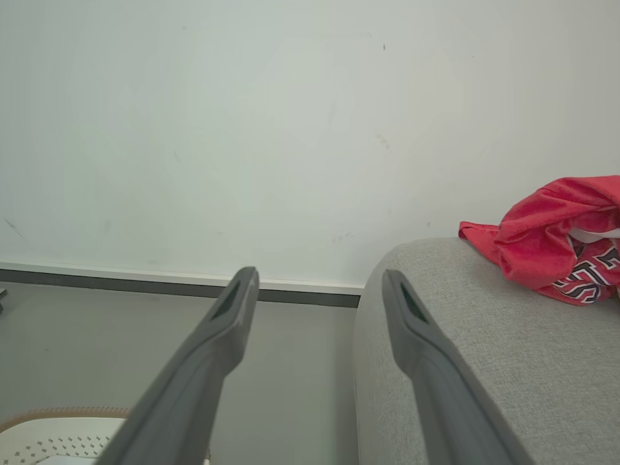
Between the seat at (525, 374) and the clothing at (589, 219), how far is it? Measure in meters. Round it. Somewhere around 0.15 m.
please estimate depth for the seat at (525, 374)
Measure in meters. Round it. 0.24 m from the camera.
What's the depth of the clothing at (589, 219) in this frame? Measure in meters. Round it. It's about 0.27 m away.
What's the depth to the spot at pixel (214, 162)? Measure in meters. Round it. It's 0.70 m away.
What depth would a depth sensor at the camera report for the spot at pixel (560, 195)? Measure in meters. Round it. Its depth is about 0.28 m.
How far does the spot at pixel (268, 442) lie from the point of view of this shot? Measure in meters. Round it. Looks like 0.52 m.
